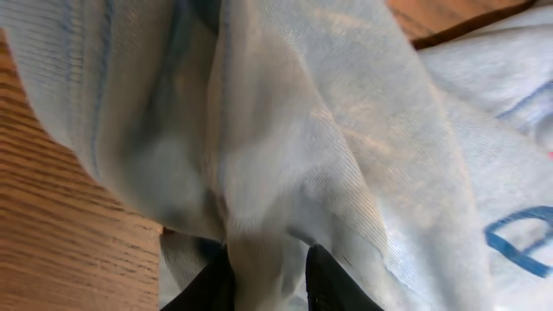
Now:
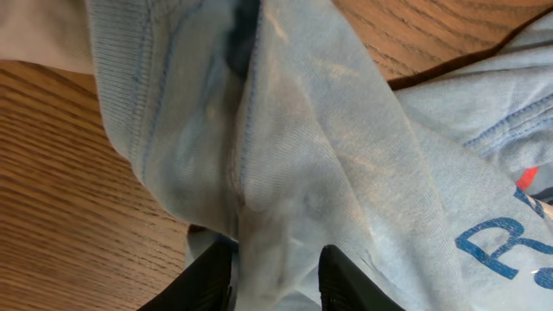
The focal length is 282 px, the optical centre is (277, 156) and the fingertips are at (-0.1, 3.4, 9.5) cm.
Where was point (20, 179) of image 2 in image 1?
out of view
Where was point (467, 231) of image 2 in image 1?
[495, 223]
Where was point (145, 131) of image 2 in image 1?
[88, 105]
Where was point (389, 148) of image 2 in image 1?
[411, 124]
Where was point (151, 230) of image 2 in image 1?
[115, 227]
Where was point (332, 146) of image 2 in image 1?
[335, 122]
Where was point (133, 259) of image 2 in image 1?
[94, 263]
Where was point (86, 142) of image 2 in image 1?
[22, 119]
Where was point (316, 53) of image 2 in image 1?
[312, 1]
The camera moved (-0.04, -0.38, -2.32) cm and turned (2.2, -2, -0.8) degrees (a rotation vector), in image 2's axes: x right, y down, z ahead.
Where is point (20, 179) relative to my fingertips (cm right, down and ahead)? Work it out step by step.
In image 1: out of view, so can't triangulate
Estimated depth ≈ 12.2 cm
Right of the camera ≈ -11.3 cm
Down from the camera ≈ 1.0 cm
Offset = (right, down, depth) − fingertips = (-11.3, 1.0, 12.2) − (-0.1, 3.4, 9.5) = (-11.2, -2.4, 2.7) cm
Would closing now pinch that exact spot? no
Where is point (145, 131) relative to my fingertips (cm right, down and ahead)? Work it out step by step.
In image 1: (88, 105)
Lens distortion: small
Without the rotation = (88, 105) rotated by (-2.2, 2, 0.8) degrees = (104, 115)
Parallax in x = 104 − 145 = -41 px
Pixels from centre = 104 − 277 = -173 px
Depth = (focal length × move right − pixels from centre × move ahead) ÷ parallax = (282 × (-0.04) − (-173) × (-2.32)) ÷ (-41) = (-11.28 − 401.36) ÷ (-41) = -412.64 ÷ (-41) = 10.1 cm
Right of the camera = (x − centre x) × depth ÷ focal length = (145 − 277) × 10.1 ÷ 282 = -4.7 cm
Down from the camera = (y − centre y) × depth ÷ focal length = (131 − 156) × 10.1 ÷ 282 = -0.9 cm
Offset = (right, down, depth) − fingertips = (-4.7, -0.9, 10.1) − (-0.1, 3.4, 9.5) = (-4.6, -4.3, 0.6) cm
Would closing now pinch that exact spot? no
